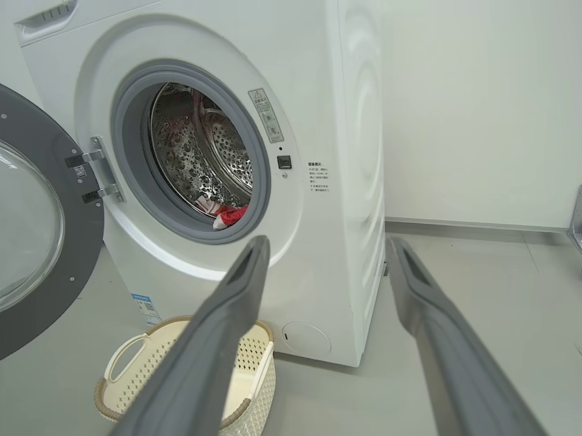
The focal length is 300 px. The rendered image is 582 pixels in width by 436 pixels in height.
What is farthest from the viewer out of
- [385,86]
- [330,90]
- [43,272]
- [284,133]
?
[385,86]

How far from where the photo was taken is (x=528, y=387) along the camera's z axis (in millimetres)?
524

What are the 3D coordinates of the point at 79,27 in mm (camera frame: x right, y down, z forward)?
(-332, -299, 501)

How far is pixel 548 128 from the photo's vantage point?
782mm

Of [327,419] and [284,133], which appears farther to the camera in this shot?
[327,419]

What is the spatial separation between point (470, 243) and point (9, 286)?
1.22 metres

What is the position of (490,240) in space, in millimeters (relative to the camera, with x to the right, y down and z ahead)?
(720, 76, 1026)

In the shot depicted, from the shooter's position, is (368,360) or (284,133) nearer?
(284,133)

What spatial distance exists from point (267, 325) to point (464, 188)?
776 millimetres

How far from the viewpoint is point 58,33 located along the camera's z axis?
0.52 meters

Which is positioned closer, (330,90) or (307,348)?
(330,90)

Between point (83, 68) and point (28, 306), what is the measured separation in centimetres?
41.3

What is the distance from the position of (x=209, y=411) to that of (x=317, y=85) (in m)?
0.40

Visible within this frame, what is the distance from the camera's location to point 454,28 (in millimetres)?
776

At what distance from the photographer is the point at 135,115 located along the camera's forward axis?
0.60 metres

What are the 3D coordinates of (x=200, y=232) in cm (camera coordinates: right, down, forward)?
(-18.6, 2.9, 63.2)

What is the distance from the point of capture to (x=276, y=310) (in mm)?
616

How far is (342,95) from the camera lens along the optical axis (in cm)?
42.1

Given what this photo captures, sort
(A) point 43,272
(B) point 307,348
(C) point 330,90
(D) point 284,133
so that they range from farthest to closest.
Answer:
(B) point 307,348 > (A) point 43,272 > (D) point 284,133 > (C) point 330,90

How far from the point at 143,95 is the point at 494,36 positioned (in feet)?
2.77

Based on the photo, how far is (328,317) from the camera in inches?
22.52

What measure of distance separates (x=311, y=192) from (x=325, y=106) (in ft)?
0.41

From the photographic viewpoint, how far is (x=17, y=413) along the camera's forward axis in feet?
2.15
